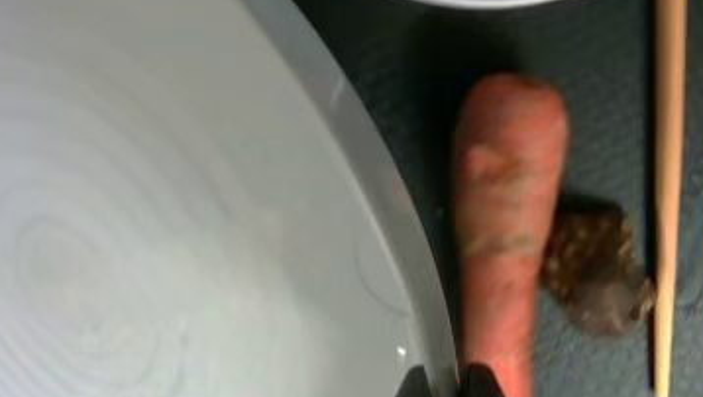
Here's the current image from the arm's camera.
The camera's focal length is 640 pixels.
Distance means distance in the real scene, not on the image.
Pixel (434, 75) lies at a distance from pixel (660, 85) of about sixty-eight millimetres.
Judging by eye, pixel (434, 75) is one hundred eighty-six millimetres from the camera.
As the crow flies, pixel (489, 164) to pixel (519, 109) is seventeen millimetres.
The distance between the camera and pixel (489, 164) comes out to one hundred sixty-seven millimetres.
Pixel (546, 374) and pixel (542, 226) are sixty-nine millimetres apart.
